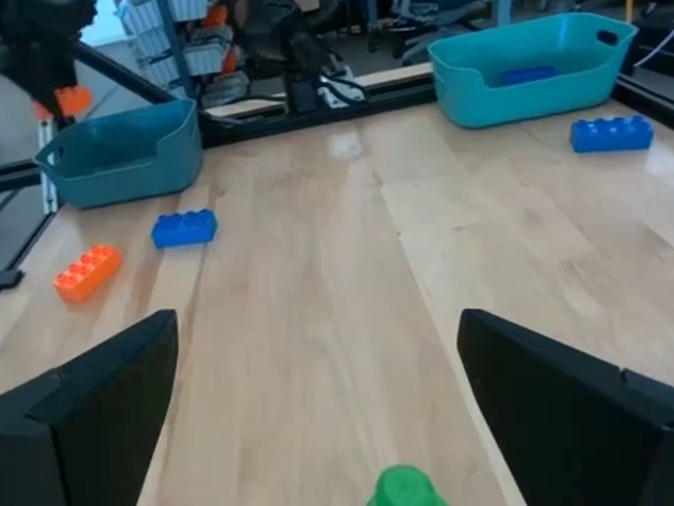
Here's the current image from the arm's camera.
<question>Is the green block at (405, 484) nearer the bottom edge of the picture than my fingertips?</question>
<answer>Yes</answer>
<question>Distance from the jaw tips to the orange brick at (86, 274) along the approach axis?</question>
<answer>31 cm</answer>
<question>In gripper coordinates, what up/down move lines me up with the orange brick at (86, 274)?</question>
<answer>Down: 12 cm</answer>
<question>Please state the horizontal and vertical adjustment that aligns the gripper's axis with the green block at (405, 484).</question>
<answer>Right: 5 cm; down: 12 cm</answer>
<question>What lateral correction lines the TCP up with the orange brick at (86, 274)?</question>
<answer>Left: 19 cm</answer>
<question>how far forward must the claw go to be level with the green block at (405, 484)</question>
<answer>6 cm</answer>
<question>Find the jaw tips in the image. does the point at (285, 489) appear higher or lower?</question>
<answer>Lower</answer>
